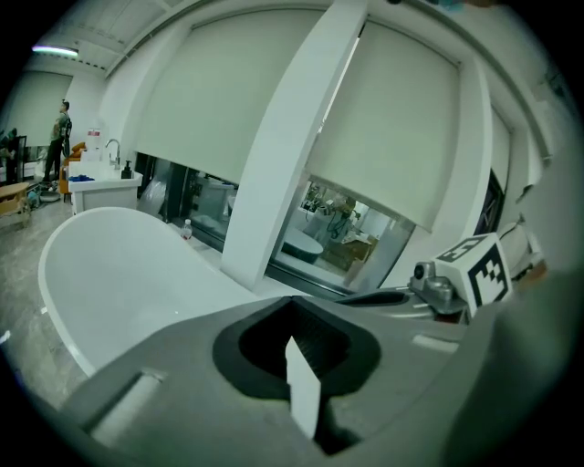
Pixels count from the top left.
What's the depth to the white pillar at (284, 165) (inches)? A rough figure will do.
Approximately 20 inches.
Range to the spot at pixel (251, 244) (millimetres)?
Approximately 614 millimetres.
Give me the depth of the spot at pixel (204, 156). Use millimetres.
Approximately 696 millimetres.
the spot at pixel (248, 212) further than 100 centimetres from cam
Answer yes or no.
No.
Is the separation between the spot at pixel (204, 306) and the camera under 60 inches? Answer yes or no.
Yes.
